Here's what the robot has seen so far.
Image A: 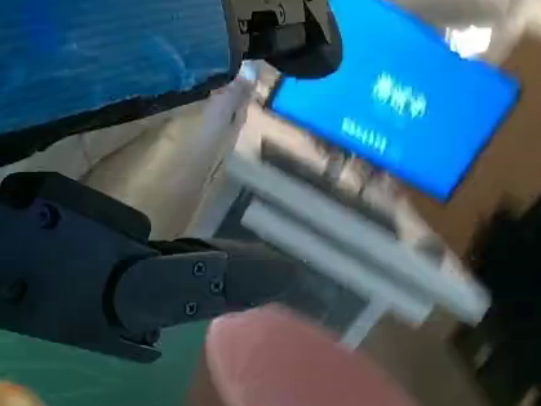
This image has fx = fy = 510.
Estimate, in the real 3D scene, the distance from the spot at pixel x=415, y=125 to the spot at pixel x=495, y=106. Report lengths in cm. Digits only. 22
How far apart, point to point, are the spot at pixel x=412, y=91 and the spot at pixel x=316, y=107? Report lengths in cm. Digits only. 25
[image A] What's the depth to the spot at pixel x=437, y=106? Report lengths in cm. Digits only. 135
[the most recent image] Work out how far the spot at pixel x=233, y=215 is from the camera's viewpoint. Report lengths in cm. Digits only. 104
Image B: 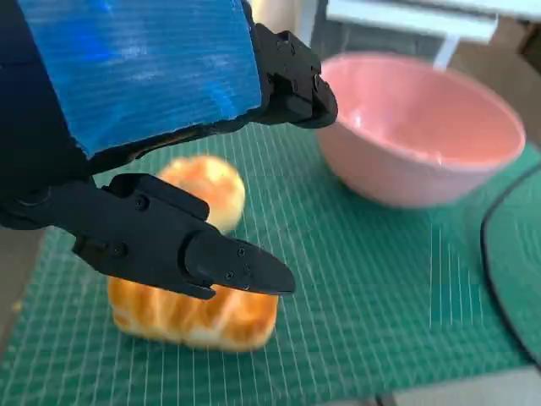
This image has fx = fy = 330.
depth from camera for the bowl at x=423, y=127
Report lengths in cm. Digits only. 38
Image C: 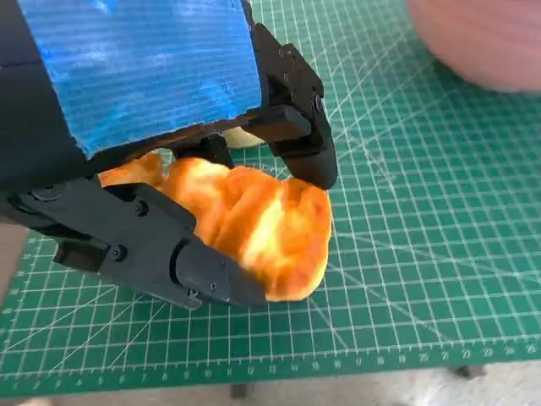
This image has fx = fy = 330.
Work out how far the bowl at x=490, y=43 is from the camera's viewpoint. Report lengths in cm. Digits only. 19
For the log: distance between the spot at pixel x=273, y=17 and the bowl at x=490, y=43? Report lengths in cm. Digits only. 18
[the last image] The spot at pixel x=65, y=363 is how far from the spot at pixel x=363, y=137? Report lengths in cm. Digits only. 20
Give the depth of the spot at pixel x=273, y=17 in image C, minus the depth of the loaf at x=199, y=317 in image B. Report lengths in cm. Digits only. 10
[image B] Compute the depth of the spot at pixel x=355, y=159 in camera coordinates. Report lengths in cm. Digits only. 29
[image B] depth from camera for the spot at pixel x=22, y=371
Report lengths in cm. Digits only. 20
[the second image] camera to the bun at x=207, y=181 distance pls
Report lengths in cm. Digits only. 27
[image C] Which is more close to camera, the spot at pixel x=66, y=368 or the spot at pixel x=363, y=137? spot at pixel x=66, y=368
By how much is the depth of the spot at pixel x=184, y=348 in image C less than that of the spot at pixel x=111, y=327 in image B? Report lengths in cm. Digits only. 7
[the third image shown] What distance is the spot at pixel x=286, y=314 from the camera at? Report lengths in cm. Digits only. 16
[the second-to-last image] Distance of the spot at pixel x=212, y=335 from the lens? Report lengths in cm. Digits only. 19
